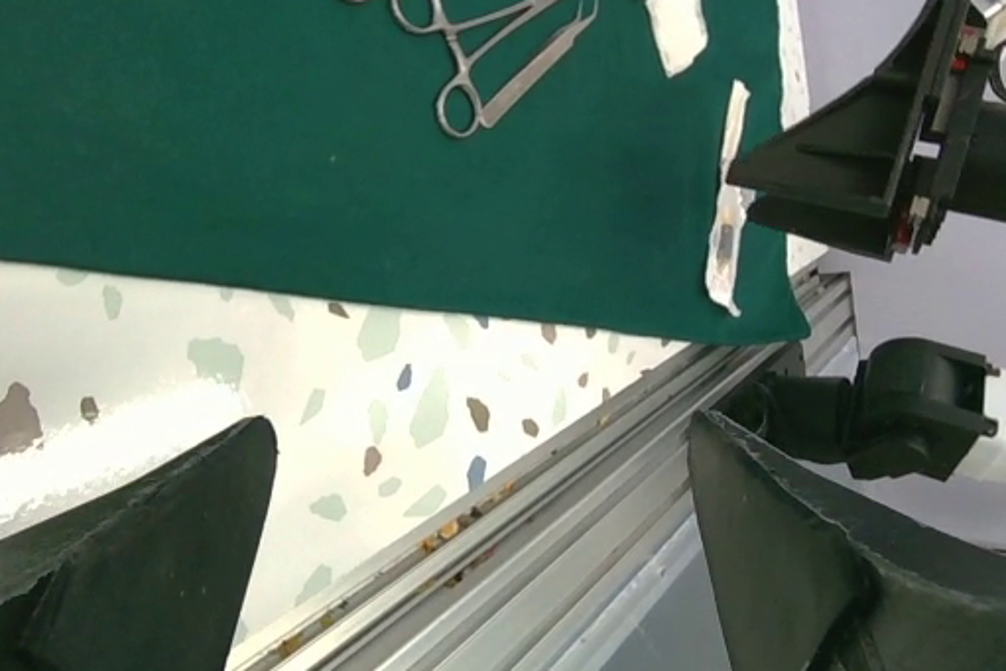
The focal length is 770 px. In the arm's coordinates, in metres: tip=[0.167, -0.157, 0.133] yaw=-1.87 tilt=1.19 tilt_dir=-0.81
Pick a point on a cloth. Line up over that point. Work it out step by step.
Cloth: at (168, 107)
Going straight down, the gripper lands at: (159, 403)
Gap right in the image ≈ -0.004 m
Gap up in the image ≈ 0.090 m
Image right, in the arm's axes = (cos(yaw), sin(yaw)) = (cos(-1.87), sin(-1.87)) = (-0.295, -0.956)
Image up, in the arm's axes = (-sin(yaw), cos(yaw)) = (0.956, -0.295)
Move = gap right × image right + gap up × image up = -0.004 × (-0.295, -0.956) + 0.090 × (0.956, -0.295) = (0.087, -0.023) m
Target = tip + move = (0.167, -0.157) + (0.087, -0.023) = (0.254, -0.180) m
Length of the move = √(0.087² + (-0.023)²) = 0.090 m
Already lined up (within 0.02 m)? 0.090 ≥ 0.02, so no
